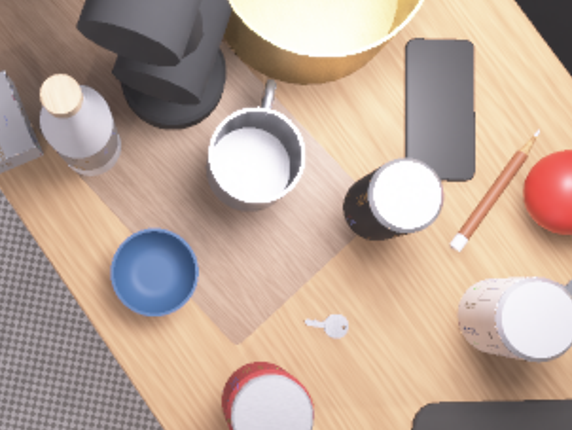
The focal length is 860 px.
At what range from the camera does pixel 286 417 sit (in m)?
0.736

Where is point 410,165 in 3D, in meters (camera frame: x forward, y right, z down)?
(0.760, 0.106, -0.043)

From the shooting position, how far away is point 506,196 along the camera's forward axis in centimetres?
89.6

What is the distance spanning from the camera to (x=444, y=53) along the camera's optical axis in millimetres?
893

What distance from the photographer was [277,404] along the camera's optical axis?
2.415 ft

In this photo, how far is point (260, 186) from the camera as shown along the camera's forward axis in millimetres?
861

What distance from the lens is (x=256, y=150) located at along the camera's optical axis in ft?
2.834

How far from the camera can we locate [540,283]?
30.61 inches

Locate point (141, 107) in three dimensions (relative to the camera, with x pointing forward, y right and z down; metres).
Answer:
(0.822, -0.141, -0.105)

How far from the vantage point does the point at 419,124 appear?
0.883m

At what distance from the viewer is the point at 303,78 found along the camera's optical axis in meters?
0.852
